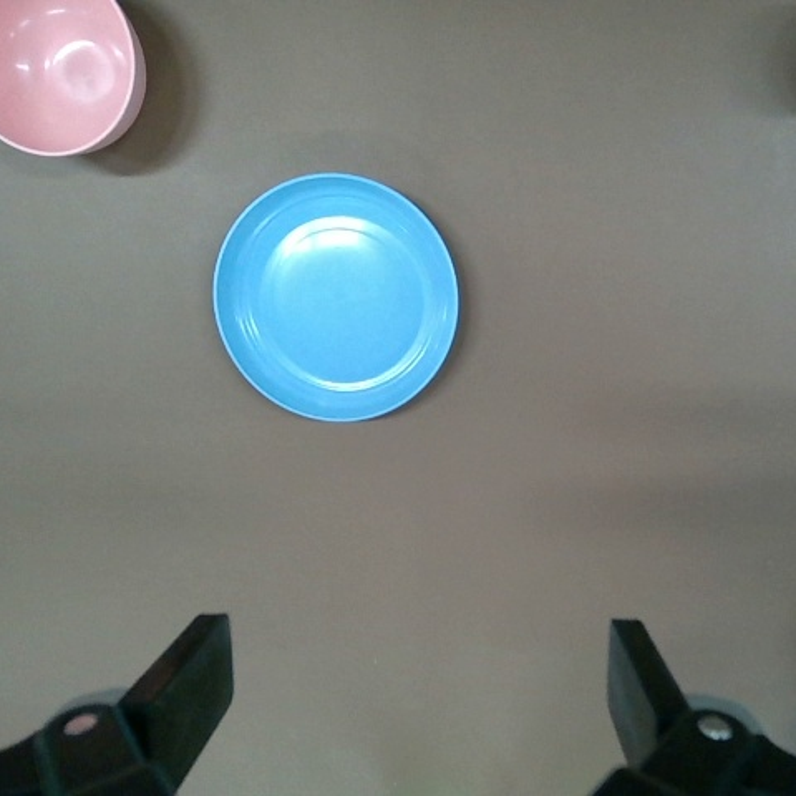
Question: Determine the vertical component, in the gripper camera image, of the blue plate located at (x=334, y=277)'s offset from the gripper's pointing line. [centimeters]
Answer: Up 11.7 cm

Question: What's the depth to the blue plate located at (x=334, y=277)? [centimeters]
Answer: ~52.5 cm

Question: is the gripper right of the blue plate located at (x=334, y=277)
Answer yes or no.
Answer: Yes

